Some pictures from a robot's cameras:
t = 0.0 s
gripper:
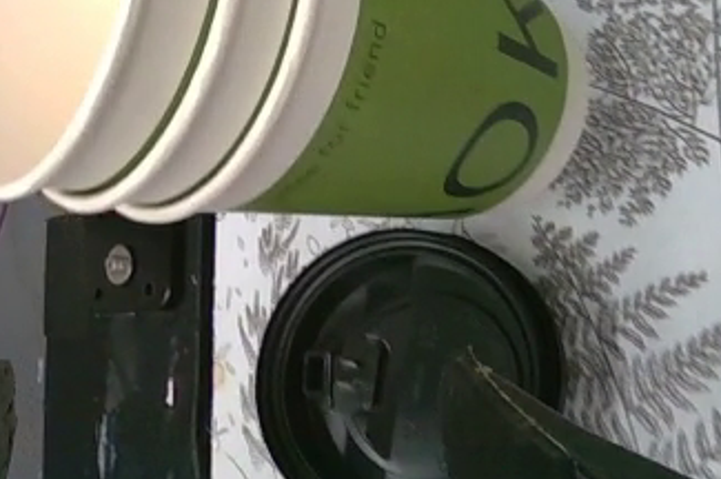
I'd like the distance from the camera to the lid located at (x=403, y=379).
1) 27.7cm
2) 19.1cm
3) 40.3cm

1) 27.7cm

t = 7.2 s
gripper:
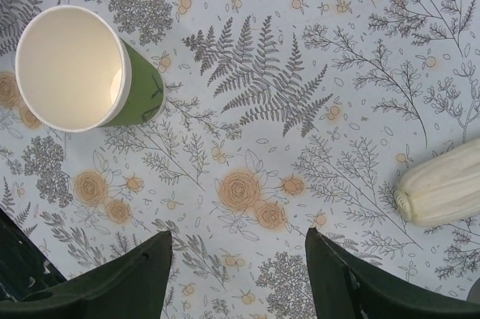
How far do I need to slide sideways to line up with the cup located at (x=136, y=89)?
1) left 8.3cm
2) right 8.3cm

1) left 8.3cm

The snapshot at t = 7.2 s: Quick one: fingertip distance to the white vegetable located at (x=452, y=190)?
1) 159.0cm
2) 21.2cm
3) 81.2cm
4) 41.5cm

2) 21.2cm

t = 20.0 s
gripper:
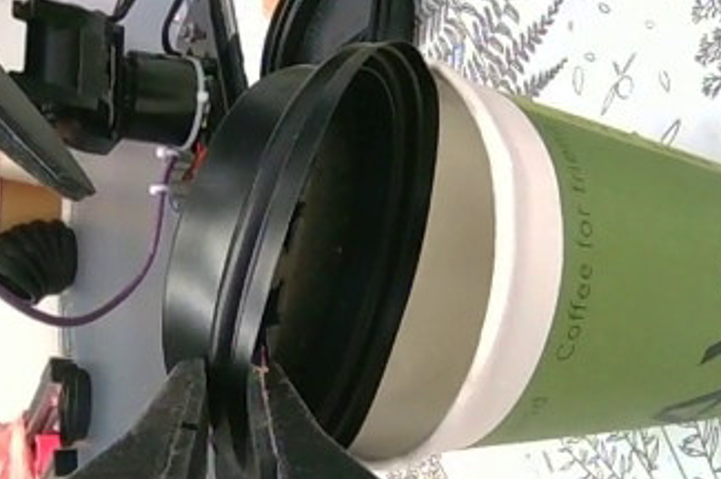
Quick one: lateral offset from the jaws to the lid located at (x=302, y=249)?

right 1.3cm

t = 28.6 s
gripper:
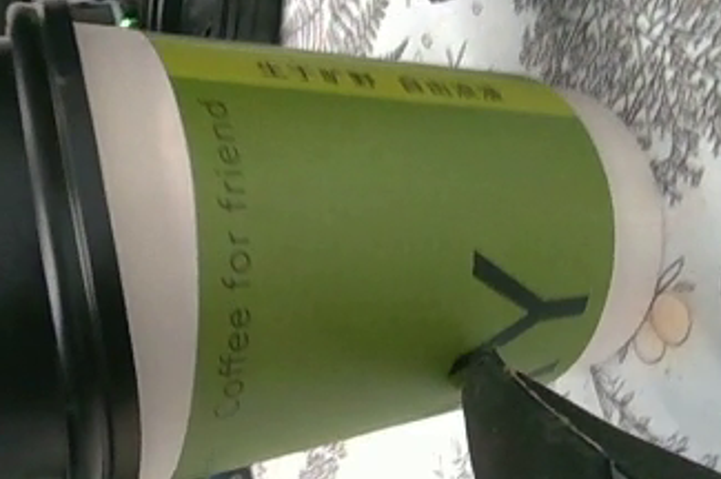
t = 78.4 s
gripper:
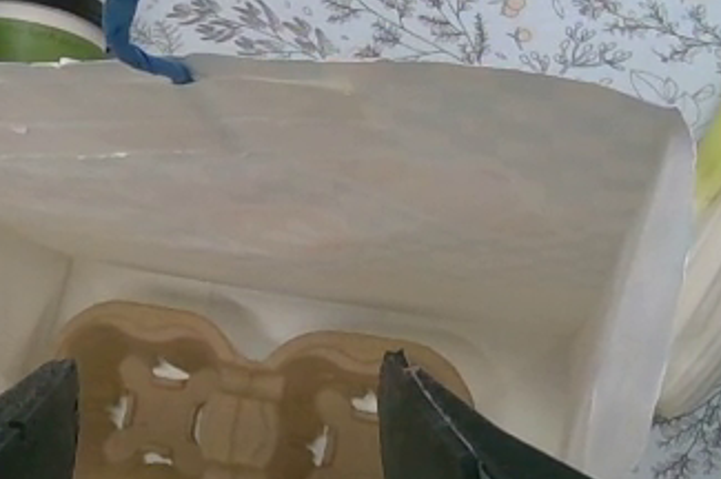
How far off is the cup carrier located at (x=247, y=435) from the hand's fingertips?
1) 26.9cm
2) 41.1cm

1) 26.9cm

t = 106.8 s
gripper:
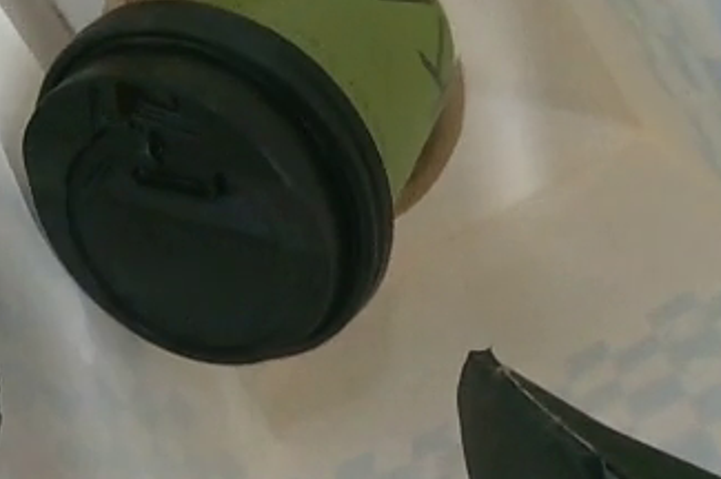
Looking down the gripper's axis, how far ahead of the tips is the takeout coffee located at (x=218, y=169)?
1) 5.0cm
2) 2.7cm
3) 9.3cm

1) 5.0cm

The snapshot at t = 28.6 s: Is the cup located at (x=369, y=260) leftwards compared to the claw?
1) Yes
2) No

2) No

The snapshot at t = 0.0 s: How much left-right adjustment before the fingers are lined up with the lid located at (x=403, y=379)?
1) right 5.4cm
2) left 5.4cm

1) right 5.4cm

